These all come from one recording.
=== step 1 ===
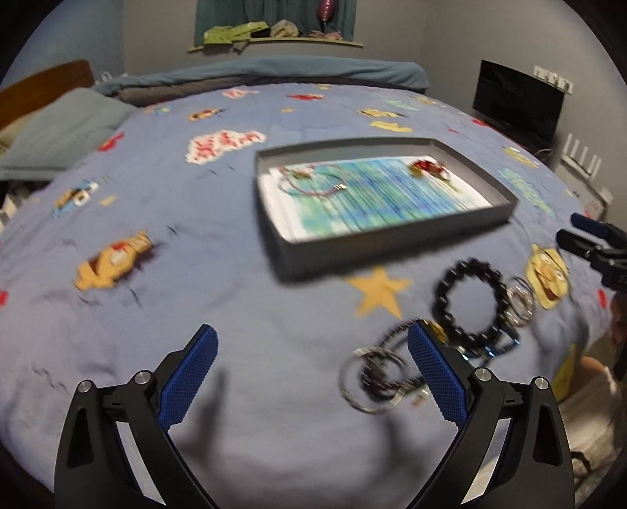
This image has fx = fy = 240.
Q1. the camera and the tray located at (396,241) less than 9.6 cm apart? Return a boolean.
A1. False

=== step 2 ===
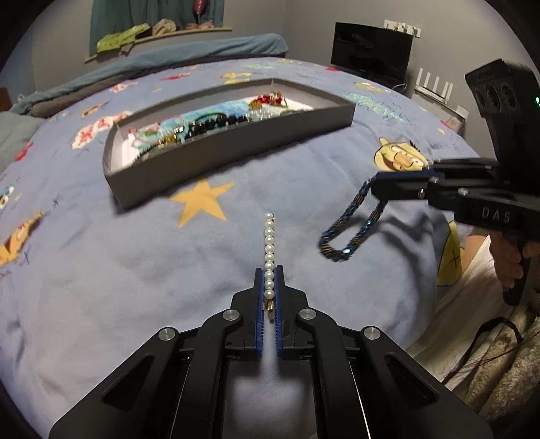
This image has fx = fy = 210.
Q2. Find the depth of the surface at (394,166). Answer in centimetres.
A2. The distance between the lens and the surface at (394,166) is 20.3 cm.

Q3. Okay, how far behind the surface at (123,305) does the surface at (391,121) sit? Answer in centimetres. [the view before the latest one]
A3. Depth-wise, the surface at (391,121) exceeds the surface at (123,305) by 35.4 cm.

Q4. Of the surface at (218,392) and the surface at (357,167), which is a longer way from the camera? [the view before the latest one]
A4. Of the surface at (218,392) and the surface at (357,167), the more remote from the camera is the surface at (357,167).

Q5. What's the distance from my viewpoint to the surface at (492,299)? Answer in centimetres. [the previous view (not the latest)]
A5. The distance from the camera to the surface at (492,299) is 17.6 cm.

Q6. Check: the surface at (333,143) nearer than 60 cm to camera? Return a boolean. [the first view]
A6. True

